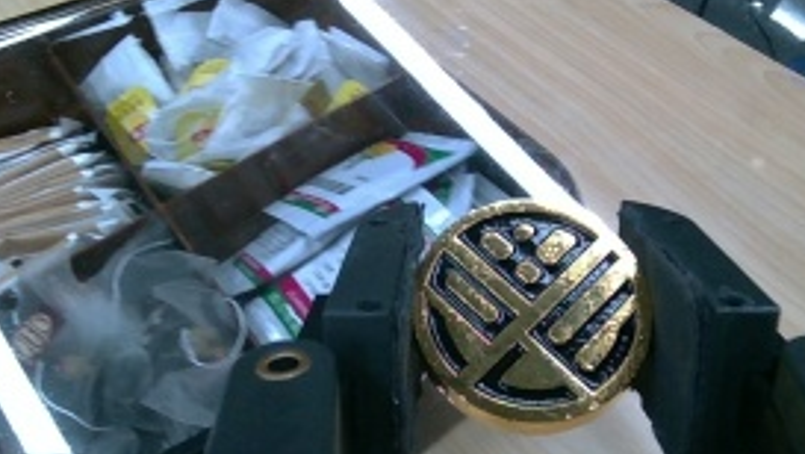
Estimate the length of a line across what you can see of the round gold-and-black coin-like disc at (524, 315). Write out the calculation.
True size: about 2.7 cm
Edges: (417, 298), (647, 336)
Size in pixels = sqrt((647 - 417)^2 + (336 - 298)^2) = 233 px
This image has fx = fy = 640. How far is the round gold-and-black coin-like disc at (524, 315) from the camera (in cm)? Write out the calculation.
Depth = focal length * true size / size in pixels = 640 * 2.7 / 233 = 7.4 cm
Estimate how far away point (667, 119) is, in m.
0.35
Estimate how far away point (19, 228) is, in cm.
24.4
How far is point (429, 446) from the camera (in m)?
0.24
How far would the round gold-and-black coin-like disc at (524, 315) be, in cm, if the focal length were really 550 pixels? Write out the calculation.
Depth = focal length * true size / size in pixels = 550 * 2.7 / 233 = 6.4 cm
